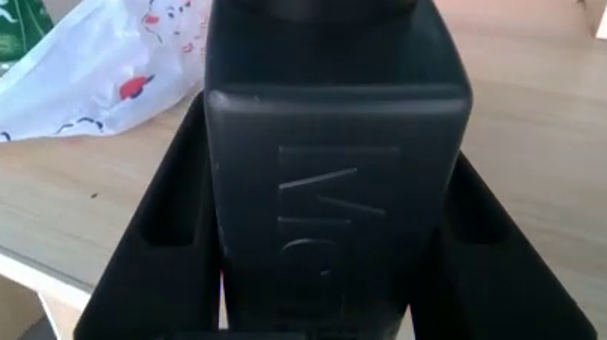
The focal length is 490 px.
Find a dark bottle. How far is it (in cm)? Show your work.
Location: (340, 95)
Opposite edges: (206, 106), (469, 106)
Span in the image = 469 - 206 = 263 px
True span ~ 3.5 cm
Distance = focal length * true span / span in the image = 490 * 3.5 / 263 = 6.5 cm
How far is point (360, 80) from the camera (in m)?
0.07
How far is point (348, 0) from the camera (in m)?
0.07
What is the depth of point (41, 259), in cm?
25.6
